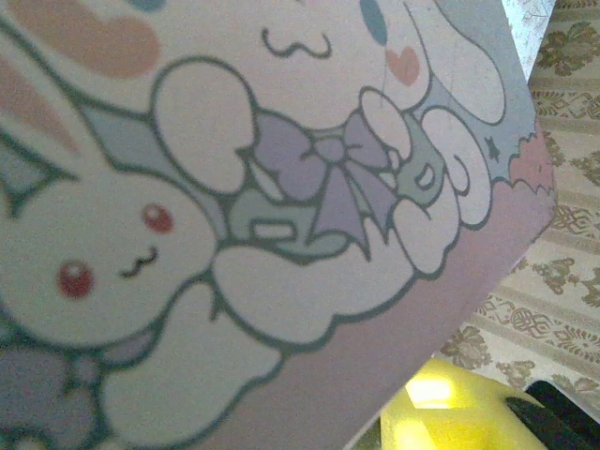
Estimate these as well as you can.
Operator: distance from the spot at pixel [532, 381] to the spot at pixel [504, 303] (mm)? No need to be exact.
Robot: About 100mm.
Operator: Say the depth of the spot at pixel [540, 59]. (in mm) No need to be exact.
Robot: About 494mm.
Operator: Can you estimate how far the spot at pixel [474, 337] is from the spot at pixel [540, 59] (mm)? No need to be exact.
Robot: About 395mm.
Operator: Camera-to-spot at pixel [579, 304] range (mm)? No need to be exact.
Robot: About 440mm.
